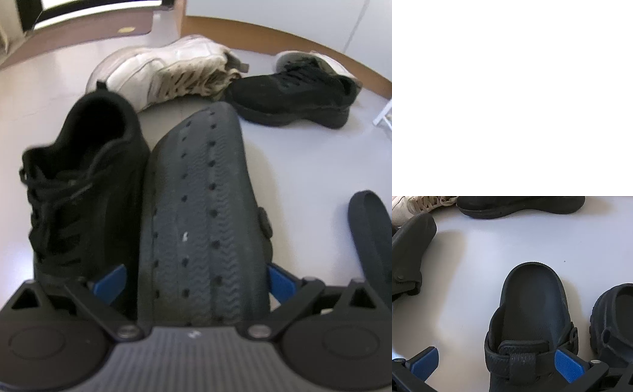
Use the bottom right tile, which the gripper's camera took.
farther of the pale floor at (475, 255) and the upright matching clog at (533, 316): pale floor
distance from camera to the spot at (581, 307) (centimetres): 29
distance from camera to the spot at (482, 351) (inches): 11
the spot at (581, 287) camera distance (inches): 12
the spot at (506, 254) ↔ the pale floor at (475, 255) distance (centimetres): 6
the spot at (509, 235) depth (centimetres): 38
